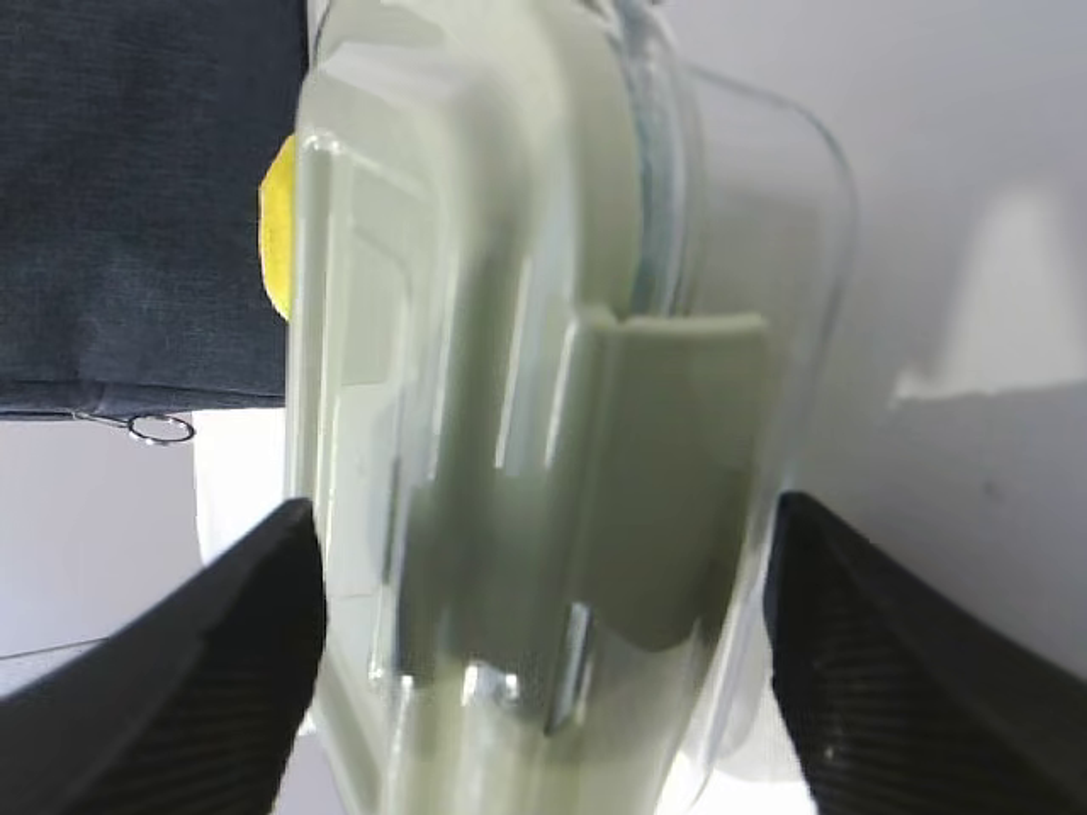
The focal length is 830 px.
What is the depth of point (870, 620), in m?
0.088
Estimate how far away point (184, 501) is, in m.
1.037
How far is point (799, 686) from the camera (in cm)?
10.9
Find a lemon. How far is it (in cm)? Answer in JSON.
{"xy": [274, 247], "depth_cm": 25.8}
